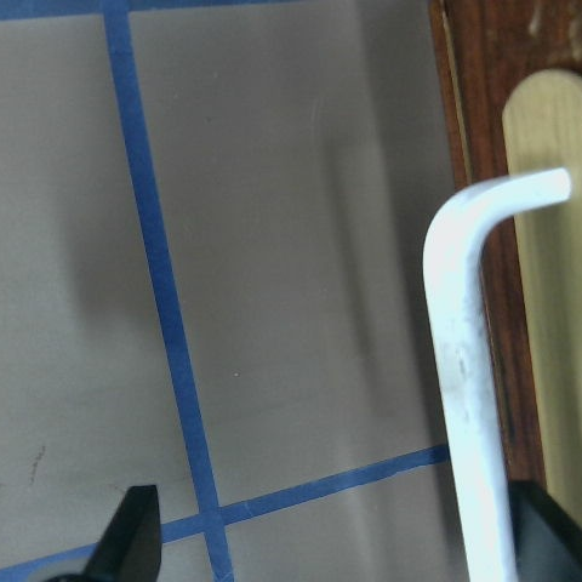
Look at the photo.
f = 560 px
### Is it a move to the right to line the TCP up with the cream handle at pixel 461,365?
Yes.

